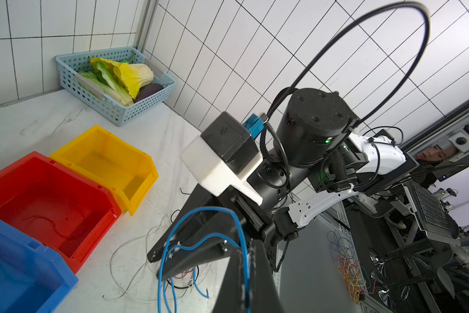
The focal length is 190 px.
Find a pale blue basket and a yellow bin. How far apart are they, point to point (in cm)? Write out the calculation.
Pale blue basket: pixel (72, 63), depth ≈ 51.9 cm
Yellow bin: pixel (96, 155), depth ≈ 46.5 cm
Offset in the image plane ≈ 26.2 cm
Depth offset = 51.9 - 46.5 = 5.4 cm
Straight-line distance = √(offset in the image plane² + depth offset²) = √(26.2² + 5.4²) = 26.8 cm
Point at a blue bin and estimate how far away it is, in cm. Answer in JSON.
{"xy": [19, 277], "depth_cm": 28.8}
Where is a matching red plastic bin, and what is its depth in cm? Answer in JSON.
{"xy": [54, 204], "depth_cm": 36.5}
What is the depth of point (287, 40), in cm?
60.7
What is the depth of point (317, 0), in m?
0.543
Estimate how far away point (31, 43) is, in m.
0.414
